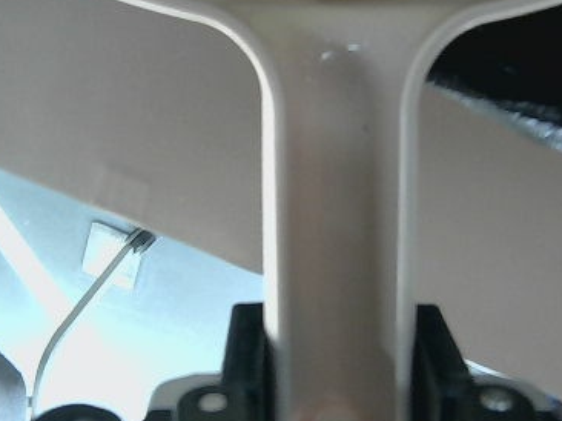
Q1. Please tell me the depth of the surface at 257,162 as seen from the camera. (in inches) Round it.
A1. 16 inches

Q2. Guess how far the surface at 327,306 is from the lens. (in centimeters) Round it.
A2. 14 centimeters

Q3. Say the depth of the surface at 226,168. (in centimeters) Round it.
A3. 42 centimeters

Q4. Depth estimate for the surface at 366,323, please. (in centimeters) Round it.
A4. 14 centimeters

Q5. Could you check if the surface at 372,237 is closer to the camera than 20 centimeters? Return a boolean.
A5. true

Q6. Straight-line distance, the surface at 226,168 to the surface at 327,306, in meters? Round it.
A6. 0.29 meters

